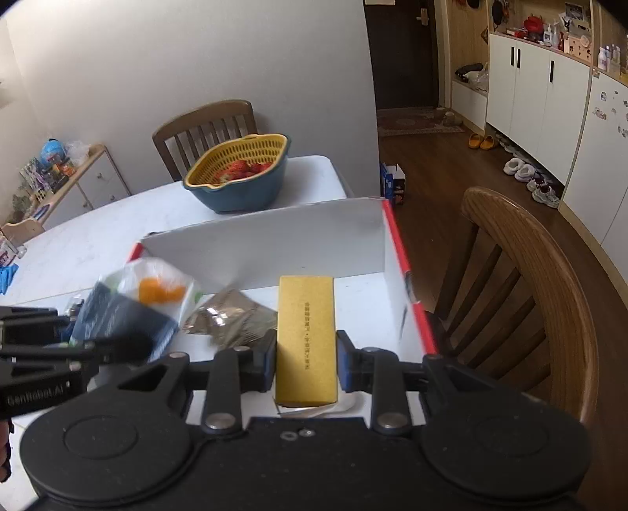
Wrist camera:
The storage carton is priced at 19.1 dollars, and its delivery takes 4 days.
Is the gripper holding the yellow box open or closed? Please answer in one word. Closed
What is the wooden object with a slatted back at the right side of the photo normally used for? It is normally used for sitting.
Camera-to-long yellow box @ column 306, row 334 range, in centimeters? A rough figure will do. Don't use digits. thirteen centimetres
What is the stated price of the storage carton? The stated price of the storage carton is 19.1 dollars.
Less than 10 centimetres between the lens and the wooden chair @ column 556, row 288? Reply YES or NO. NO
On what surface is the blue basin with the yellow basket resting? A white table
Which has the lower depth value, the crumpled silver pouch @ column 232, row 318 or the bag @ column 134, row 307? the bag
